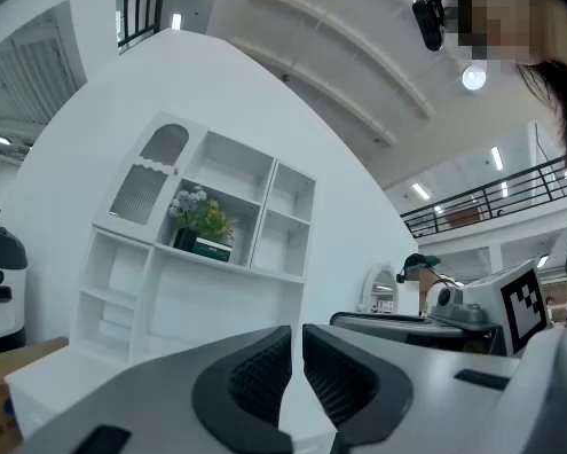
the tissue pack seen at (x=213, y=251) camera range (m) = 0.72
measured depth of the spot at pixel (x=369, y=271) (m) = 1.40
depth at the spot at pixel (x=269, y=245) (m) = 1.05
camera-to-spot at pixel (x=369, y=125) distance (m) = 4.28
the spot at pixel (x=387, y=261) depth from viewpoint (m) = 1.44
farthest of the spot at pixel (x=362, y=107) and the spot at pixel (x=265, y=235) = spot at pixel (x=362, y=107)
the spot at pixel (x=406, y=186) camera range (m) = 4.63
